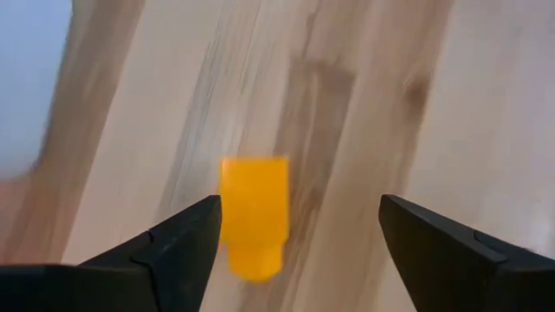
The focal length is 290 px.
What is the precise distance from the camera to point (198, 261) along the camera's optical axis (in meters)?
0.082

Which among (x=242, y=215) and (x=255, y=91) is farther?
(x=255, y=91)

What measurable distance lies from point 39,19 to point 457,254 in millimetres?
217

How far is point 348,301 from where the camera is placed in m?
0.158

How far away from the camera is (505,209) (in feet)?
0.536

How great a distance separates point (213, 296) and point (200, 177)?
0.067 metres

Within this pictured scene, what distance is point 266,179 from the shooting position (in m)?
0.134

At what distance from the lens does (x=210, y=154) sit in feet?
0.539

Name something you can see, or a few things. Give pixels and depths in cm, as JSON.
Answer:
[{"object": "yellow brick", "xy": [252, 214], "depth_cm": 13.3}]

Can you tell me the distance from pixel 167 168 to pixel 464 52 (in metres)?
0.190

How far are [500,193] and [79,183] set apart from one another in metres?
0.245

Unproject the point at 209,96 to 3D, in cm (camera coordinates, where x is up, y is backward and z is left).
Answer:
(3.5, -16.7, 4.0)

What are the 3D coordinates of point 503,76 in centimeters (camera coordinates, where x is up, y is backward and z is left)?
(4.8, -16.9, -13.7)

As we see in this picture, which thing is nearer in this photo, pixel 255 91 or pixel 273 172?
pixel 273 172

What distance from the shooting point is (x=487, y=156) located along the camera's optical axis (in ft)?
0.543

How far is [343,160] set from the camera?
16.5cm

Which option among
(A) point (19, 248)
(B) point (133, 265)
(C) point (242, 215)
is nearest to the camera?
(B) point (133, 265)

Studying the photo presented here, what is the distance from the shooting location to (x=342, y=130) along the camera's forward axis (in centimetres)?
16.6
